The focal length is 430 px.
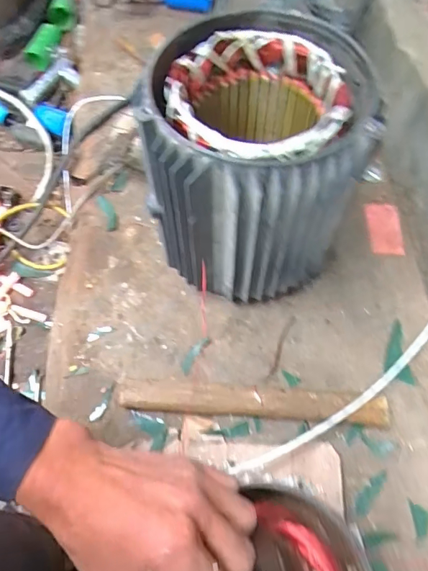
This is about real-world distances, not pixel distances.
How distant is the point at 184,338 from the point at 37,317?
13.32 inches

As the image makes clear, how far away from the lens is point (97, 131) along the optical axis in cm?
76.8

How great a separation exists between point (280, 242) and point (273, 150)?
0.106 m

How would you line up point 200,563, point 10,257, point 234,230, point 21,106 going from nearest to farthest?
point 200,563 → point 234,230 → point 10,257 → point 21,106

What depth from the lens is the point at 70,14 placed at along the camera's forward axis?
3.573 ft

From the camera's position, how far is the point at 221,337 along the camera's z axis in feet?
1.912

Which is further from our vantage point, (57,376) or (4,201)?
(4,201)

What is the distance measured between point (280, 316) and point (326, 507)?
0.293m

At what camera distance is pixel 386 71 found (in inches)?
27.00

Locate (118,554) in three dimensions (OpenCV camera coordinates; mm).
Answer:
(-55, 154, 248)

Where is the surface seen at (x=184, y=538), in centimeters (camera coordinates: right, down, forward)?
(-1.7, 14.2, 24.3)

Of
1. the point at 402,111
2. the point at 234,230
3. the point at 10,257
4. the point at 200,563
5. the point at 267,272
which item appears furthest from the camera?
the point at 10,257

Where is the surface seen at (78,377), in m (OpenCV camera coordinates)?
(-0.177, 0.121, 0.568)

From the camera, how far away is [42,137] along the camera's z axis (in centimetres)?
95.6

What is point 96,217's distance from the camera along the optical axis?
702 mm

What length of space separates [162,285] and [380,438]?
0.345m

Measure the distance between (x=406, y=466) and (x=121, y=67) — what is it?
0.802 metres

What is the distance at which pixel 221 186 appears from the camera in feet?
1.331

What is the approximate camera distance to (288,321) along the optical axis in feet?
1.944

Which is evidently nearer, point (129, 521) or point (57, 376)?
point (129, 521)

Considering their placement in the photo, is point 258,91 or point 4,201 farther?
point 4,201

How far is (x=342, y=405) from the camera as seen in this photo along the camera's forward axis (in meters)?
0.515

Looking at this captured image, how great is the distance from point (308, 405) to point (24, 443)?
347 mm
